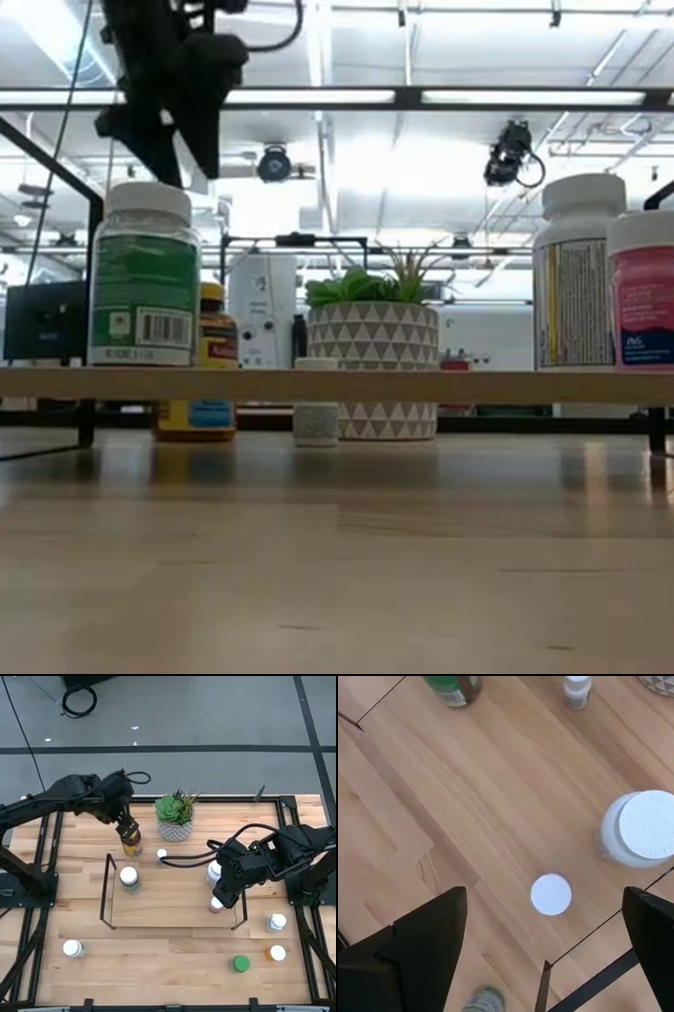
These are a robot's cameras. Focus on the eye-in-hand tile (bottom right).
The lateral offset of the large white bottle located at column 645, row 828 from the gripper fingertips is 8.0 cm to the right.
From the viewpoint of this photo, the large white bottle located at column 645, row 828 is 22.0 cm away.
